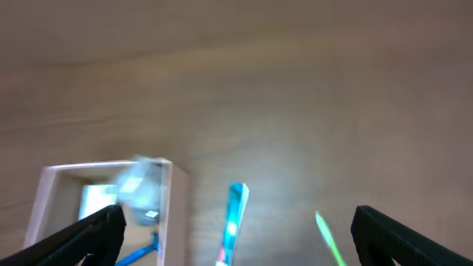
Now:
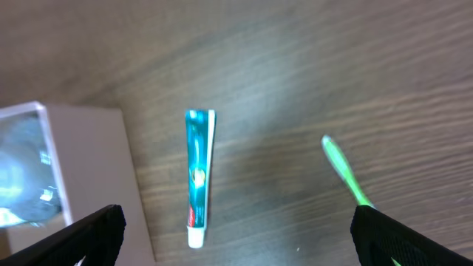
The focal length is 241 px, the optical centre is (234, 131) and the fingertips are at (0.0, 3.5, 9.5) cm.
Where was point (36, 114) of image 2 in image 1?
[160, 164]
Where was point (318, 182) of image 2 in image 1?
[311, 245]
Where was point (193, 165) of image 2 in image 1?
[230, 218]
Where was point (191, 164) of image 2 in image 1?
[229, 218]
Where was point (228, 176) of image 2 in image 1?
[251, 233]
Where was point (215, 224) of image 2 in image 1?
out of view
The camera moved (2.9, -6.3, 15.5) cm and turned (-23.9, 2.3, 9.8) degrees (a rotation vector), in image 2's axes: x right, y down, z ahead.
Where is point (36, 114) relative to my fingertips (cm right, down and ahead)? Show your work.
Match in image 1: (160, 164)
Lens distortion: small
Corrected for the turn = (160, 164) rotated by (23.9, -2.3, -9.8) degrees = (146, 75)
Parallax in x = 146 - 36 = 110 px
Pixels from centre = 146 - 234 = -88 px
Depth = (focal length × move right - pixels from centre × move ahead) / parallax = (241 × 2.9 - (-88) × 15.5) / 110 = (698.9 - (-1364)) / 110 = 2062.9 / 110 = 18.8 cm
Right of the camera ≈ -15.7 cm
Down from the camera ≈ -1.3 cm
From the fingertips = (right, down, depth) - fingertips = (-15.7, -1.3, 18.8) - (0.0, 3.5, 9.5) = (-15.7, -4.8, 9.3) cm
Is that point where the fingertips would close? no
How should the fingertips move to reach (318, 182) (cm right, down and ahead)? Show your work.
Match in image 1: (311, 245)
Lens distortion: small
Corrected for the turn = (311, 245) rotated by (23.9, -2.3, -9.8) degrees = (303, 125)
Parallax in y = 125 - 182 = -57 px
Pixels from centre = 125 - 131 = -6 px
Depth = (focal length × move down - pixels from centre × move ahead) / parallax = (241 × (-6.3) - (-6) × 15.5) / (-57) = (-1518.3 - (-93)) / (-57) = -1425.3 / (-57) = 25.0 cm
Right of the camera ≈ 8.9 cm
Down from the camera ≈ 5.3 cm
From the fingertips = (right, down, depth) - fingertips = (8.9, 5.3, 25.0) - (0.0, 3.5, 9.5) = (8.9, 1.8, 15.5) cm
Is that point where the fingertips would close? no
